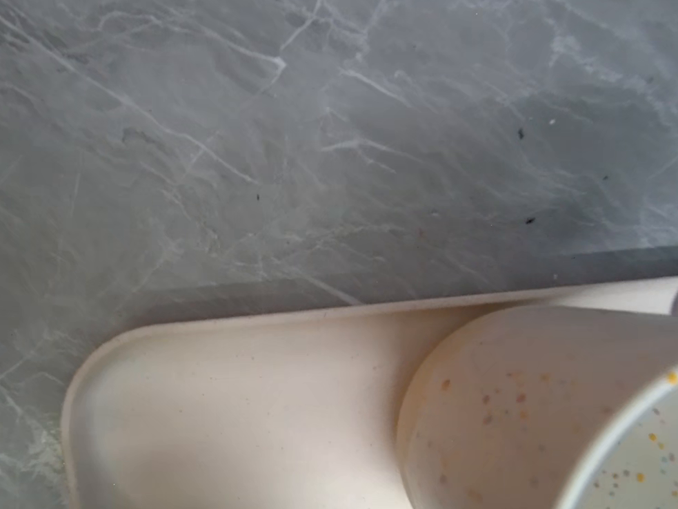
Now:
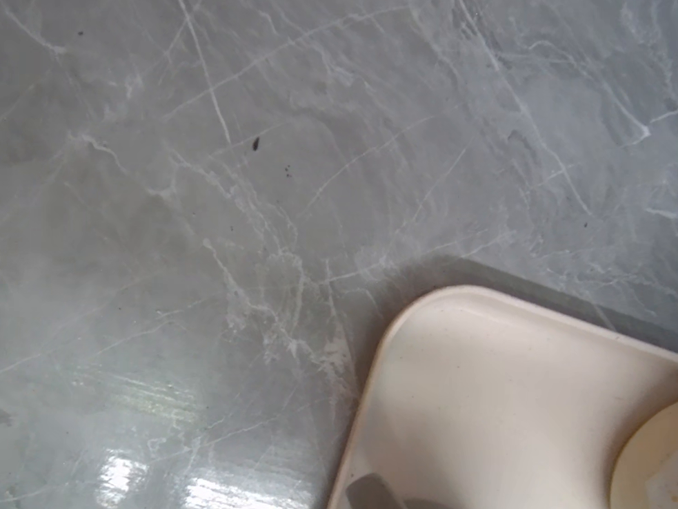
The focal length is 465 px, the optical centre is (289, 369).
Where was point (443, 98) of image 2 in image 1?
[25, 129]
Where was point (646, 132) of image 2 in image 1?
[281, 63]
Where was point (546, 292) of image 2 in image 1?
[248, 288]
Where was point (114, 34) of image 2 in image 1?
out of view
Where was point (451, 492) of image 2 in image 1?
out of view
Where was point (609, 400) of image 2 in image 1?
[369, 373]
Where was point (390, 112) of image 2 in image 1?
out of view
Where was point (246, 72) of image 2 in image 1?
out of view
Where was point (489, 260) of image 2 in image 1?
[166, 282]
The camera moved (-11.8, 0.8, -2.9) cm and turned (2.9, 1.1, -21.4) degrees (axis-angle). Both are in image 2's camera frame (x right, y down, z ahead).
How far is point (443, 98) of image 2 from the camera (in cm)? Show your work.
Match in image 1: (25, 129)
Lens distortion: small, but non-square pixels can throw off triangulation
Estimated depth: about 18.2 cm
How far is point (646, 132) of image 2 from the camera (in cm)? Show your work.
Match in image 1: (281, 63)
Lens distortion: small, but non-square pixels can throw off triangulation
Estimated depth: about 18.9 cm
